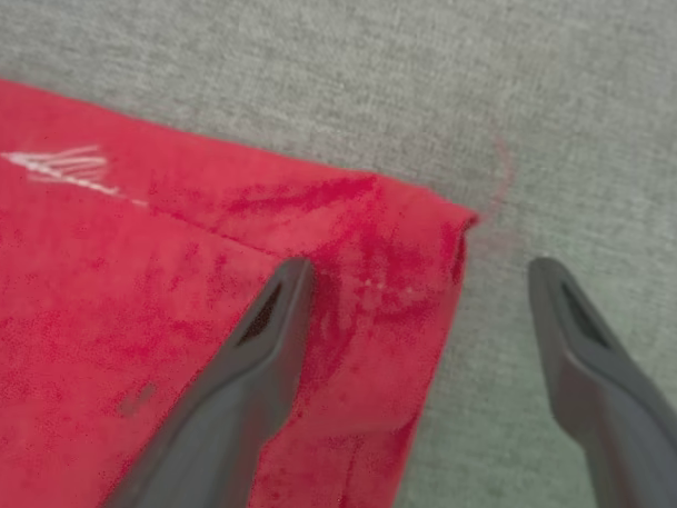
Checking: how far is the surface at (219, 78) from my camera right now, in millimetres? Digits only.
116

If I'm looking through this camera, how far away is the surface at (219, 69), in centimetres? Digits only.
12

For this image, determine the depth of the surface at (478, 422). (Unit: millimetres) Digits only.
112

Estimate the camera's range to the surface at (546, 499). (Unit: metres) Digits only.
0.11

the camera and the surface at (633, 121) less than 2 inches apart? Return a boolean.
False

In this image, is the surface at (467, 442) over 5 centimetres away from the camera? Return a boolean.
True

